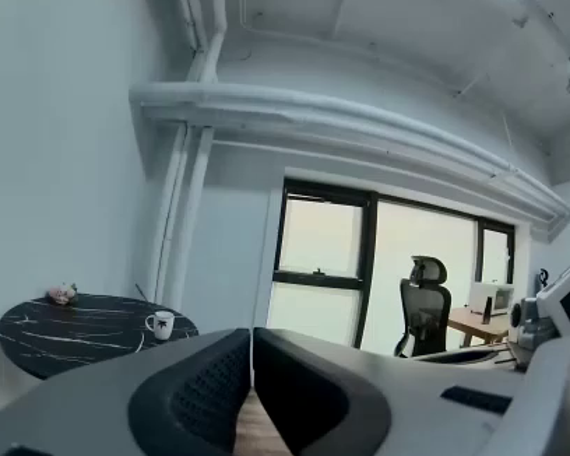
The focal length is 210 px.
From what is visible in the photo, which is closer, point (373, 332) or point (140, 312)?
point (140, 312)

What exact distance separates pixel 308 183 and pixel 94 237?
6.081 ft

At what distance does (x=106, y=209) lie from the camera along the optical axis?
1096 mm

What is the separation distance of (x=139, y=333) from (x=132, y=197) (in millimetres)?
1151

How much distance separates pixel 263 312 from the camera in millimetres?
1635

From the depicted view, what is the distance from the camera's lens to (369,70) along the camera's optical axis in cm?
185.2

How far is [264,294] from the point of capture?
1.65 m

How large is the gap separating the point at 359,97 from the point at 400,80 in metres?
0.66

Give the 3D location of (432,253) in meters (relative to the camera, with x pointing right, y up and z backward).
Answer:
(1.740, -0.298, -2.303)

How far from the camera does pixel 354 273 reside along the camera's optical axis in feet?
7.08

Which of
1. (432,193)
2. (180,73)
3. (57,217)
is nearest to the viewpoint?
(57,217)

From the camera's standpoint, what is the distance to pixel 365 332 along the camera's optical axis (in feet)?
6.76

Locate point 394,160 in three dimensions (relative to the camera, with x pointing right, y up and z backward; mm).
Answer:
(1087, 655, -1966)

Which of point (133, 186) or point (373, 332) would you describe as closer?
point (133, 186)

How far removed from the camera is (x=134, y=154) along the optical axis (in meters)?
1.32

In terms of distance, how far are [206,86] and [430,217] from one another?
265.9 centimetres

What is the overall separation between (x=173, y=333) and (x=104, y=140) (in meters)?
1.20

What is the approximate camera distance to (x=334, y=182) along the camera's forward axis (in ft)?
6.73

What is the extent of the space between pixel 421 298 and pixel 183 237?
1894mm

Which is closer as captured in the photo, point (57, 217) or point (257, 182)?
point (57, 217)

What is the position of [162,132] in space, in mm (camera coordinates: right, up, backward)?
(-1098, 896, -1641)

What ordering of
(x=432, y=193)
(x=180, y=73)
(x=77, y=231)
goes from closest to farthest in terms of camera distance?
(x=77, y=231) → (x=180, y=73) → (x=432, y=193)

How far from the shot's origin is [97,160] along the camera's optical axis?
93.0cm
